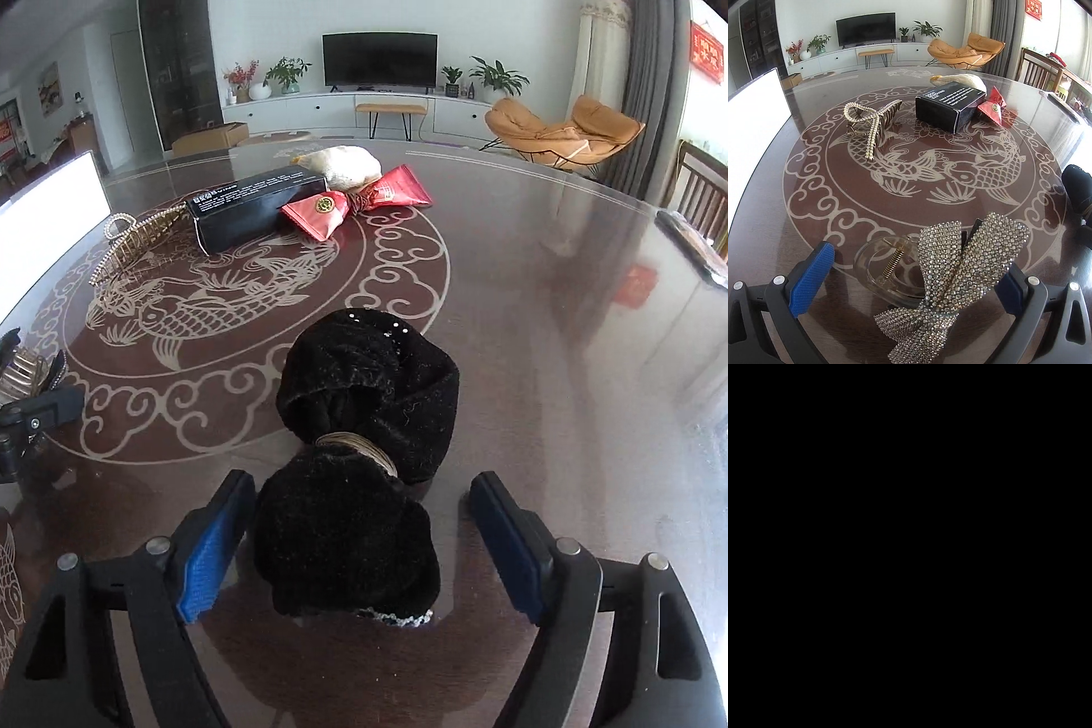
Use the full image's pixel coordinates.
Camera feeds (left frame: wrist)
Prompt: If you measured from the camera, would point x=389, y=236 or point x=439, y=123 be closer?
Options: point x=389, y=236 | point x=439, y=123
Response: point x=389, y=236

Prompt: Need the closer of point x=149, y=143 and point x=81, y=477 to the camera.
Options: point x=81, y=477 | point x=149, y=143
Response: point x=81, y=477

Prompt: the depth at point x=462, y=103?
Options: 111.9 inches | 52.6 inches | 76.7 inches | 36.0 inches
Response: 76.7 inches

Prompt: the depth at point x=404, y=293?
Options: 7.6 inches | 3.5 inches | 1.6 inches
Response: 7.6 inches

Prompt: Judging from the image, how far is point x=404, y=293 from point x=313, y=143?
Options: 31.5 inches | 15.7 inches | 22.3 inches
Response: 15.7 inches

Prompt: Tell me if point x=313, y=143 is beyond 40 inches from the camera.
Options: Yes | No
Response: No

